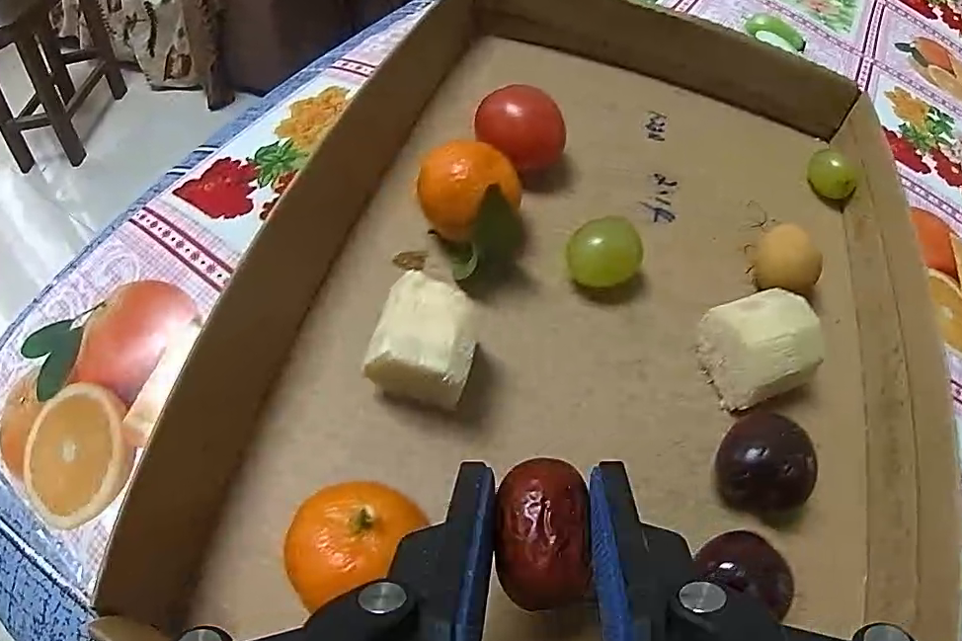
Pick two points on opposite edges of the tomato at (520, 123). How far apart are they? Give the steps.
Physical span: about 3.6 cm
Edges: (487, 95), (561, 157)
Span in pixels = sqrt((561 - 487)^2 + (157 - 95)^2) = 97 px
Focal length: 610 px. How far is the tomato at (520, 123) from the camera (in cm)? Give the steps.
Distance from the camera = focal length * physical span / span in pixels = 610 * 3.6 / 97 = 22.6 cm
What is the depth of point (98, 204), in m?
1.194
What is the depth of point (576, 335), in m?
0.192
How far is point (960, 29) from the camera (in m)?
0.397
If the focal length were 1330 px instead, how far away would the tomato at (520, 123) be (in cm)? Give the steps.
Distance from the camera = focal length * physical span / span in pixels = 1330 * 3.6 / 97 = 49.4 cm
